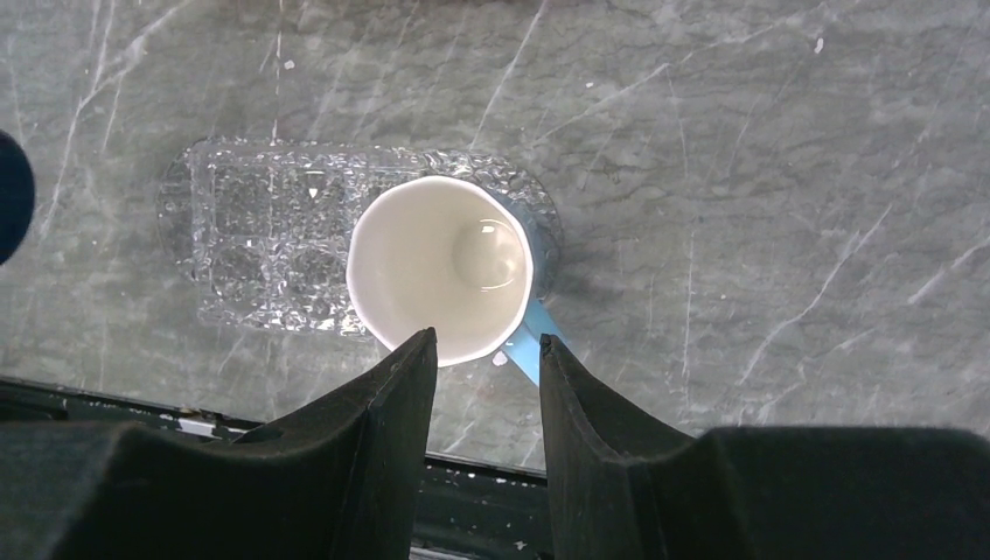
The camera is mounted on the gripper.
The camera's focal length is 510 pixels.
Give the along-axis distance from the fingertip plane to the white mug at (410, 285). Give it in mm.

77 millimetres.

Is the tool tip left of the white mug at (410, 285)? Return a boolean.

False

